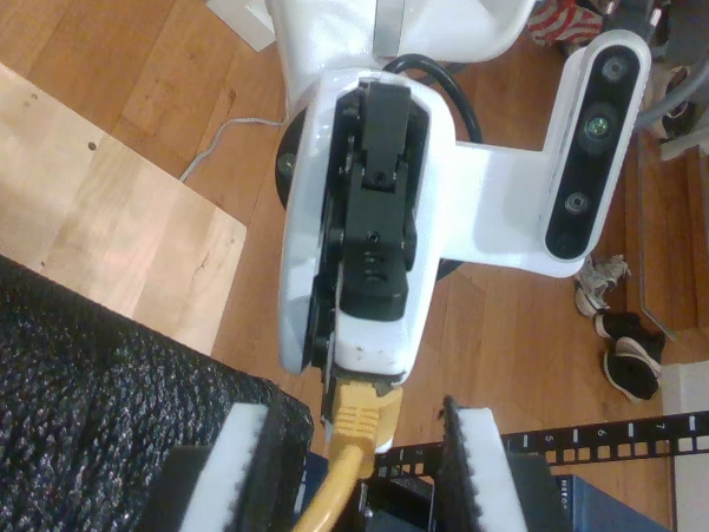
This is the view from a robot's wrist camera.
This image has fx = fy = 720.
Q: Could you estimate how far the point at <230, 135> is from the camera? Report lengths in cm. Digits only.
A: 205.2
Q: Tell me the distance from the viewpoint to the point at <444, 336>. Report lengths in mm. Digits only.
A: 2550
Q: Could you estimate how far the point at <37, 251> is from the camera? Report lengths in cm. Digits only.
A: 60.3
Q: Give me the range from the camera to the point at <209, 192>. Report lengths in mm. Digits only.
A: 1947
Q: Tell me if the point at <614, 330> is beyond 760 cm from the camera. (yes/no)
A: no
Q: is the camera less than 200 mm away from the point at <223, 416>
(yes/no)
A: no
